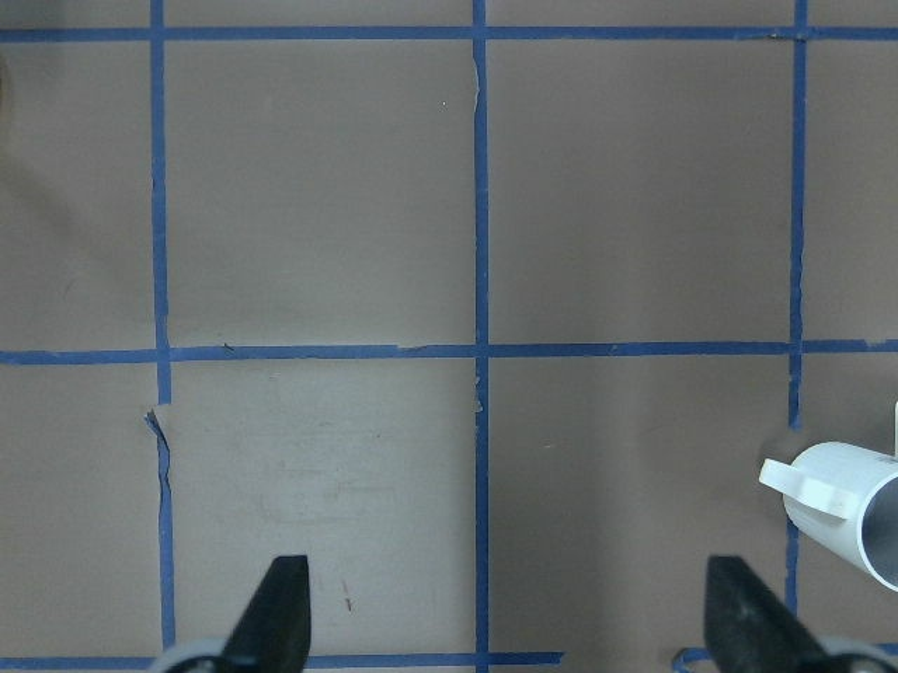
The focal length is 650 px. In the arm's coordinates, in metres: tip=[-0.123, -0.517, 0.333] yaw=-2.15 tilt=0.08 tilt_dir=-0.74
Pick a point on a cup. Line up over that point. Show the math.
Cup: at (849, 504)
Going straight down, the gripper lands at: (464, 403)
Gap right in the image ≈ 0.240 m
Gap up in the image ≈ -0.057 m
Image right, in the arm's axes = (cos(yaw), sin(yaw)) = (cos(-2.15), sin(-2.15)) = (-0.547, -0.837)
Image up, in the arm's axes = (-sin(yaw), cos(yaw)) = (0.837, -0.547)
Move = gap right × image right + gap up × image up = 0.240 × (-0.547, -0.837) + (-0.057) × (0.837, -0.547) = (-0.179, -0.170) m
Target = tip + move = (-0.123, -0.517) + (-0.179, -0.170) = (-0.302, -0.687) m
Distance to move = √((-0.179)² + (-0.170)²) = 0.247 m
Lined up before the move (within 0.02 m)? 0.247 ≥ 0.02, so no
